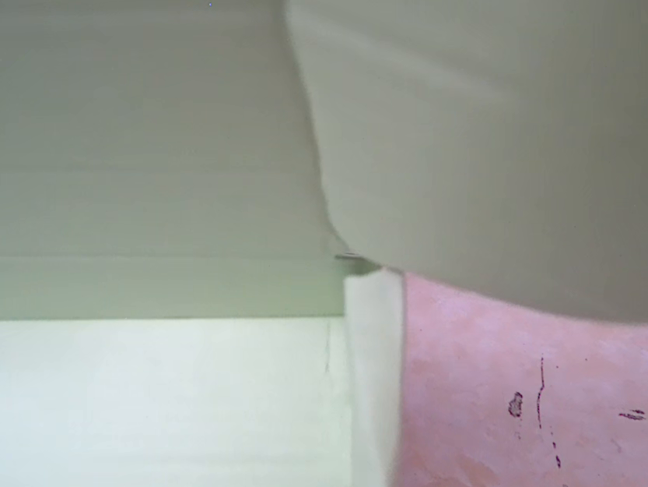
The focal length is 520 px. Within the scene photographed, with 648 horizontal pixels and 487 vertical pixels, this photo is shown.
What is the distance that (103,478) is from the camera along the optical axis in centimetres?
11.8

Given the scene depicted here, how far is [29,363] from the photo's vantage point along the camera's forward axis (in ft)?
0.437

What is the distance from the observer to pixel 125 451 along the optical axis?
0.119 metres

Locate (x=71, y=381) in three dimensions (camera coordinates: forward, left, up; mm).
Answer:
(129, 60, -31)

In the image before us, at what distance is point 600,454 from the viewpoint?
32.5 cm

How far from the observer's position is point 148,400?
4.84 inches

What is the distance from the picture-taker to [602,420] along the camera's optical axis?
0.346 meters

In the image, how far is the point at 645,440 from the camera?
1.081 ft

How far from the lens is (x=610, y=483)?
12.16 inches

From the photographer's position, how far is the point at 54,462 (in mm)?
122
